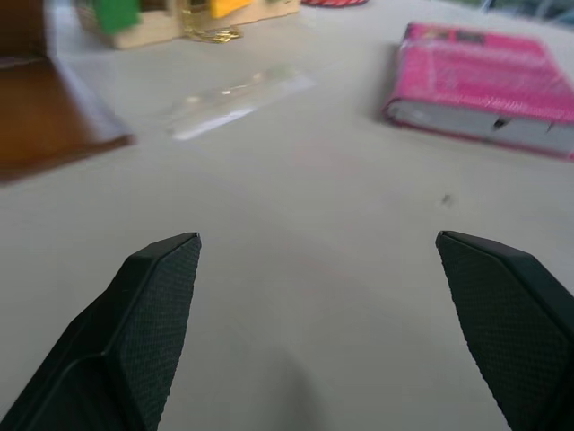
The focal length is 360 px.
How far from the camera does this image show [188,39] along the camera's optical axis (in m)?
0.407

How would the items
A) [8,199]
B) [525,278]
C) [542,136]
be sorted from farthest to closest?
[542,136], [8,199], [525,278]

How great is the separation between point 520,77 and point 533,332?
0.326 meters

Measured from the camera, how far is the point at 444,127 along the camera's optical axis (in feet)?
0.923

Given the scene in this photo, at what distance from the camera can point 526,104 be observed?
0.270m

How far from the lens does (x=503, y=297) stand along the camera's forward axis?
0.072m

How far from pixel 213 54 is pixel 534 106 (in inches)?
11.89

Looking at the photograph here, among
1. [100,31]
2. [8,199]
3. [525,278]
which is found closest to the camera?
[525,278]

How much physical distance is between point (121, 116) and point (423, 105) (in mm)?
232

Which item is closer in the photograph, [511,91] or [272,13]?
[511,91]

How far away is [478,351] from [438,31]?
0.415 m

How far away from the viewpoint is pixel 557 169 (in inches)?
9.86

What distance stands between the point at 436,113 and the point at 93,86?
0.286m

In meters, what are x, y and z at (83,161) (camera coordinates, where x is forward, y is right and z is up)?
(0.222, -0.129, 0.035)

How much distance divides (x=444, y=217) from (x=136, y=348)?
18.2 cm

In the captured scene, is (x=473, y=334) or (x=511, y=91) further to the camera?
(x=511, y=91)

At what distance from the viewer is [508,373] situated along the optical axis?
0.069 metres

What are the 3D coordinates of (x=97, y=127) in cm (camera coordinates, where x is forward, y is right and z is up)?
(24.1, -13.1, 6.1)

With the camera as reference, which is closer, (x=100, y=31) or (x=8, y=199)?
(x=8, y=199)

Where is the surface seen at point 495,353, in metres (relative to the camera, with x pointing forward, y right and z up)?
(0.073, 0.044, -0.029)

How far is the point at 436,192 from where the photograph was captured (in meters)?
0.221

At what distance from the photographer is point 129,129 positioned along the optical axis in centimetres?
25.2

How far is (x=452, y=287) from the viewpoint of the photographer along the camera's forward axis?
9.4cm
